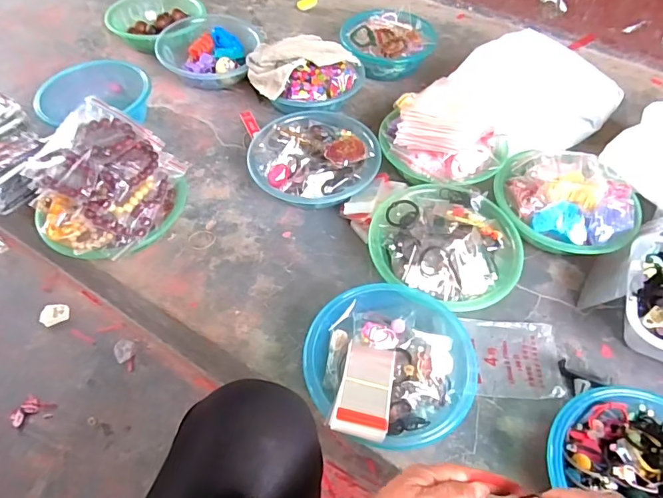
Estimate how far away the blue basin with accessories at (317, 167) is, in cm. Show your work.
Opposite edges: (245, 159), (382, 159)
Real size ≈ 25.8 cm
Size in pixels = 382 - 245 = 137 px
Focal length ≈ 470 px
Depth = focal length × real size / size in pixels = 470 × 25.8 / 137 = 88.5 cm
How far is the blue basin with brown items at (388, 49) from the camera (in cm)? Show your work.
Opposite edges: (339, 39), (437, 39)
Real size ≈ 23.8 cm
Size in pixels = 437 - 339 = 98 px
Depth = focal length × real size / size in pixels = 470 × 23.8 / 98 = 114.1 cm
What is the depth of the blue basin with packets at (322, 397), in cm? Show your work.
Opposite edges: (301, 369), (479, 369)
Real size ≈ 24.5 cm
Size in pixels = 479 - 301 = 178 px
Depth = focal length × real size / size in pixels = 470 × 24.5 / 178 = 64.7 cm
